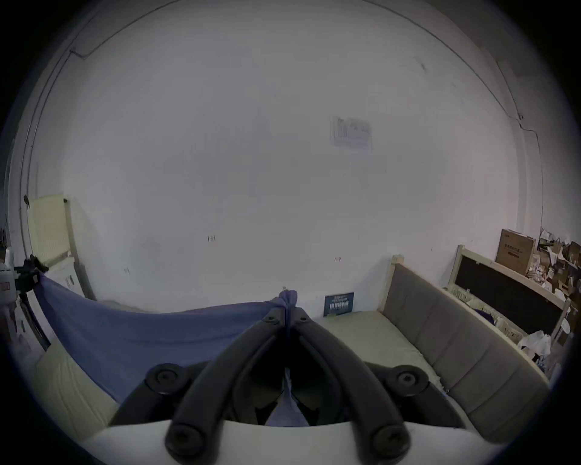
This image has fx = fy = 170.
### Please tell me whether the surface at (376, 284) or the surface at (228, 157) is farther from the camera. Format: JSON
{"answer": "surface at (376, 284)"}

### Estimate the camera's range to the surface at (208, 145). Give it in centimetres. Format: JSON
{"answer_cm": 63.7}

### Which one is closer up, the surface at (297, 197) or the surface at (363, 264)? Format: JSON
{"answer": "surface at (297, 197)"}

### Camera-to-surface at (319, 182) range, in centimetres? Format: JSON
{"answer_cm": 73.6}

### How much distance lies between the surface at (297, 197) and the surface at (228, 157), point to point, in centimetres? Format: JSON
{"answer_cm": 35.2}

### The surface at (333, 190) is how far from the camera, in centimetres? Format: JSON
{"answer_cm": 75.2}

